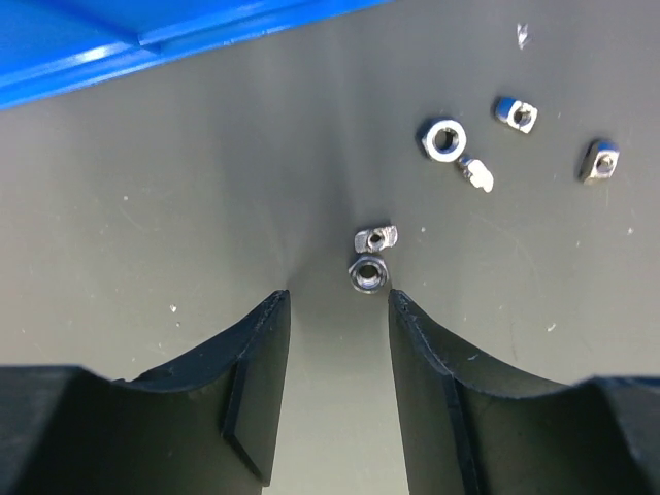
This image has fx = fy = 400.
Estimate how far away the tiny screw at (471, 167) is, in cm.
14.0
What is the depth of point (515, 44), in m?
0.128
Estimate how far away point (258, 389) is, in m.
0.095
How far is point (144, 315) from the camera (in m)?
0.158
